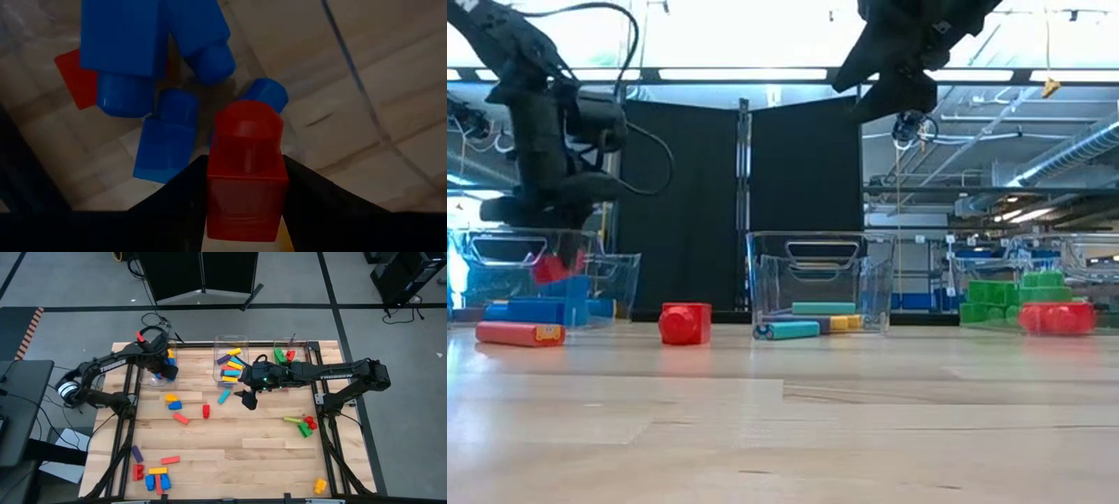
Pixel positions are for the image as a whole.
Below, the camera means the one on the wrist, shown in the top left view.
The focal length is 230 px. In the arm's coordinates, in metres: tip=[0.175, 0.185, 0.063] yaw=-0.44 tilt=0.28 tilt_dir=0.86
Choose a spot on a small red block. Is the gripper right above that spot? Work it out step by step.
Small red block: at (246, 175)
Spot straight below the gripper: (246, 167)
Offset right in the image: about -0.005 m
Offset up in the image: about 0.003 m
Image right, in the arm's axes = (cos(yaw), sin(yaw)) = (cos(-0.44), sin(-0.44)) = (0.905, -0.426)
Image up, in the arm's axes = (-sin(yaw), cos(yaw)) = (0.426, 0.905)
Move = offset right * image right + offset up * image up = -0.005 * (0.905, -0.426) + 0.003 * (0.426, 0.905) = (-0.003, 0.005) m
Goal = tip + move = (0.175, 0.185) + (-0.003, 0.005) = (0.172, 0.190) m
Distance to move = sqrt((-0.003)^2 + 0.005^2) = 0.006 m
Lined up (within 0.02 m)? 0.006 < 0.02, so yes
